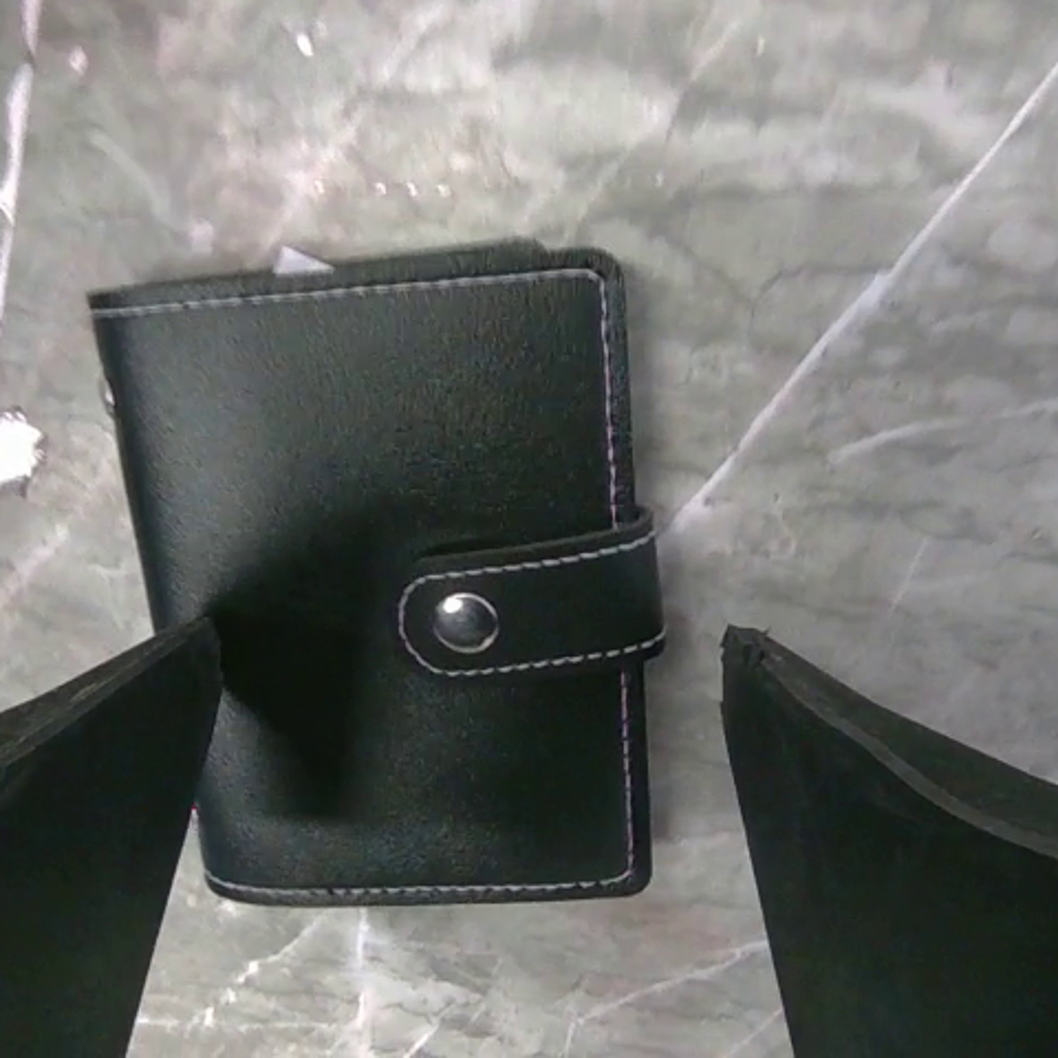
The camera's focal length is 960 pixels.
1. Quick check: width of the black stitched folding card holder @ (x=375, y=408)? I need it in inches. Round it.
Something like 3 inches.
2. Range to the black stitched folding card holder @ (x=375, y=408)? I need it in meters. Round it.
The black stitched folding card holder @ (x=375, y=408) sits about 0.14 meters away.
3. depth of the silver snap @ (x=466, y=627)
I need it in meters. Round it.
About 0.14 meters from the camera.
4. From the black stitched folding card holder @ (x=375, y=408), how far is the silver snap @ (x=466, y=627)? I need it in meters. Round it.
My estimate is 0.03 meters.
